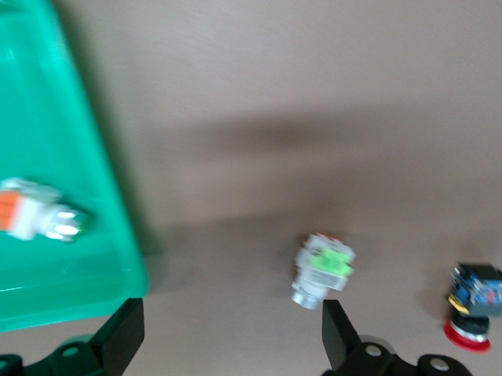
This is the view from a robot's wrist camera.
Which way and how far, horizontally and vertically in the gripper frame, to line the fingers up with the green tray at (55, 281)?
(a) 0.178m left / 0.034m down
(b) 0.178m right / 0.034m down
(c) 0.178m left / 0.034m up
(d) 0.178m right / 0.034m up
a
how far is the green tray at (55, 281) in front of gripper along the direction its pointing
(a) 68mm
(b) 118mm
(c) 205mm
b
